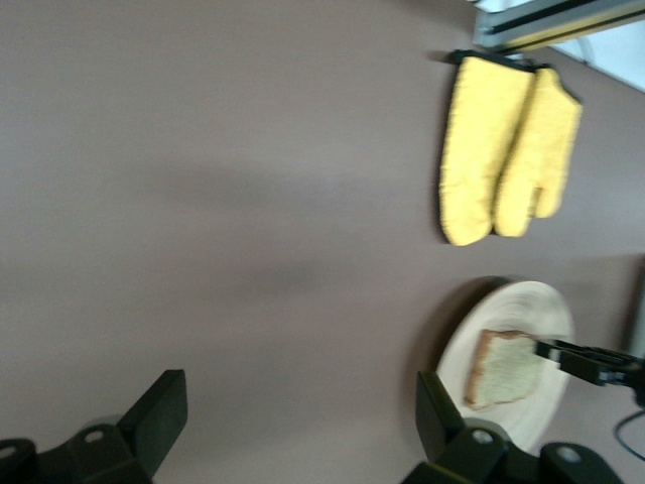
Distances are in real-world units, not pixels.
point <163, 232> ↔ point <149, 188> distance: 3.9 centimeters
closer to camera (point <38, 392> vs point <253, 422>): point <38, 392>
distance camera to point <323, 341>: 44.3 centimeters
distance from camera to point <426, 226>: 48.9 centimeters
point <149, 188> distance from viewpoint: 32.9 centimeters
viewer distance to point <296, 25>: 36.6 centimeters
